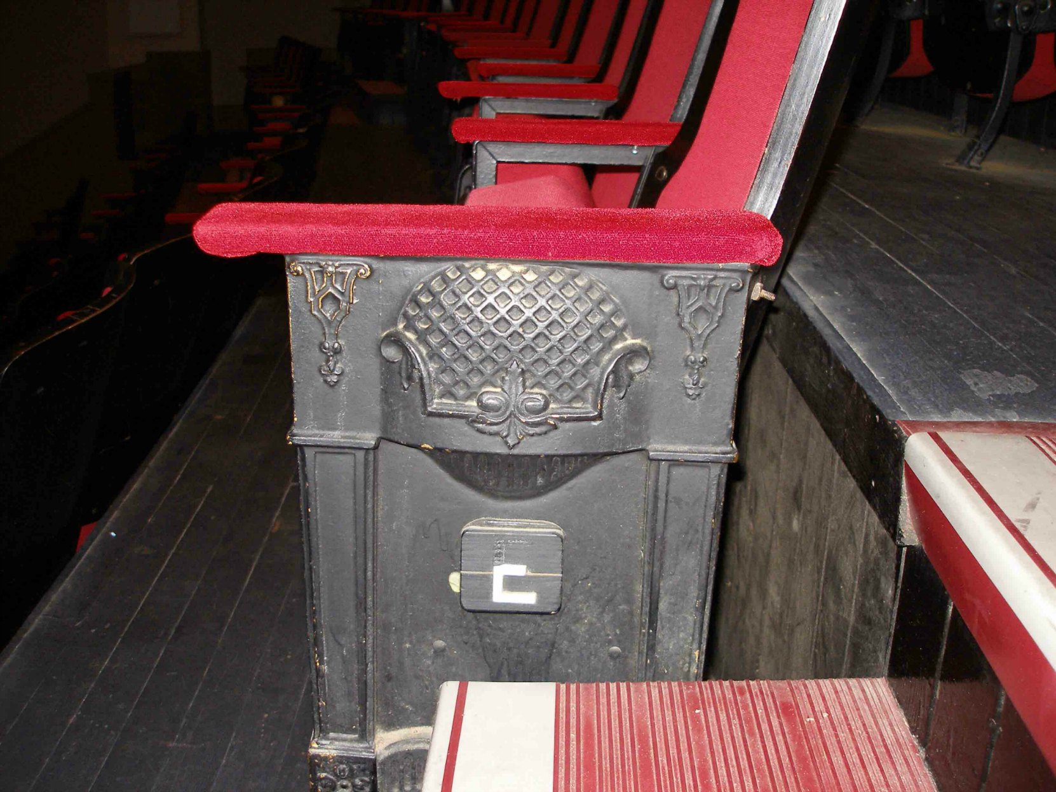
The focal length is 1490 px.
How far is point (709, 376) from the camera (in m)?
1.62
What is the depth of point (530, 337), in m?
1.61
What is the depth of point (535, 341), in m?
1.61
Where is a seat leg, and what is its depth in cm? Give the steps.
Pixel: (996, 108)
Edge pixels: (971, 167), (1022, 34)
Apparent span = √((1022 - 971)² + (167 - 34)²) = 142 px
Physical span ≈ 28.0 cm
Depth = focal length × physical span / apparent span = 1490 × 28.0 / 142 = 293.8 cm
